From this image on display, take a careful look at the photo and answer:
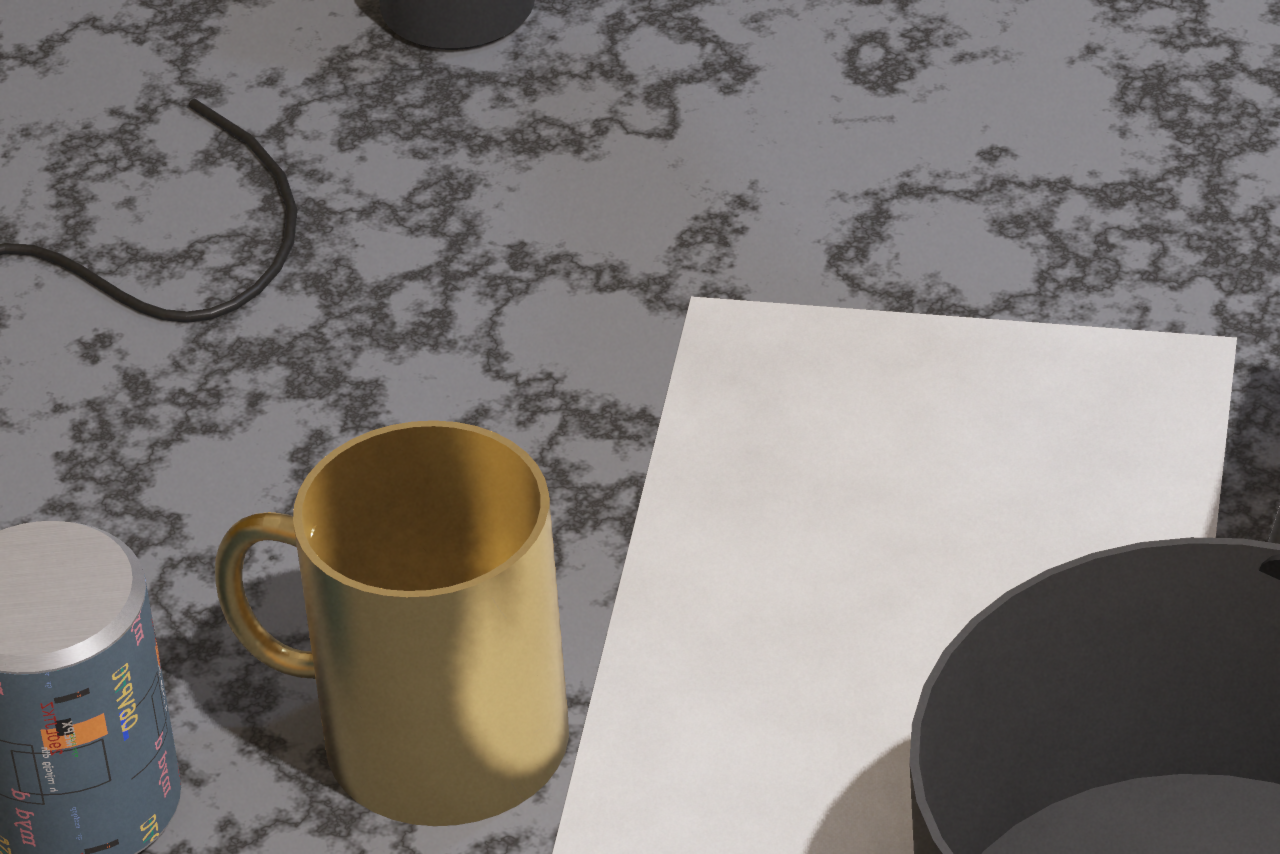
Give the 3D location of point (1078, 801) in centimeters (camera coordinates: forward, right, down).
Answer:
(152.8, 15.5, 13.3)

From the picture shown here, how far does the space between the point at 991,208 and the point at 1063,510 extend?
18.3 cm

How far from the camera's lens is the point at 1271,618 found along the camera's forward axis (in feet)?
4.853

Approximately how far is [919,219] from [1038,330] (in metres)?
0.085

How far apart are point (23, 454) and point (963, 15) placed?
1.523 feet

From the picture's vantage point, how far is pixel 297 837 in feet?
5.051

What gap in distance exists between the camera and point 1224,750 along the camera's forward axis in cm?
152.5

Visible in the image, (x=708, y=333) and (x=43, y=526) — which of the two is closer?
(x=43, y=526)

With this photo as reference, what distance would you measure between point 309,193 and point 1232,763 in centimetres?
49.7

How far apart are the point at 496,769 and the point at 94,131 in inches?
17.47

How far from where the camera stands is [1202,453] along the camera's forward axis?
65.49 inches

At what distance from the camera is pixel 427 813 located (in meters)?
1.536

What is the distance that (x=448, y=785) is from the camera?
152.6 cm

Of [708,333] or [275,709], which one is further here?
[708,333]

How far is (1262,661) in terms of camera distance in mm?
1493

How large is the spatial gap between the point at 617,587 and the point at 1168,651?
233 mm

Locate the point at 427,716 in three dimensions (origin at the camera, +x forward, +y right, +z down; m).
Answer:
(1.502, -0.074, 0.101)

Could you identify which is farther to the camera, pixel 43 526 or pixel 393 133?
pixel 393 133

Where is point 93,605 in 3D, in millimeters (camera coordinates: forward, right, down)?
(1474, -187, 61)

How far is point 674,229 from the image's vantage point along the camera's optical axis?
1.780m

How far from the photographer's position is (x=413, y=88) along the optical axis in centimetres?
185.8
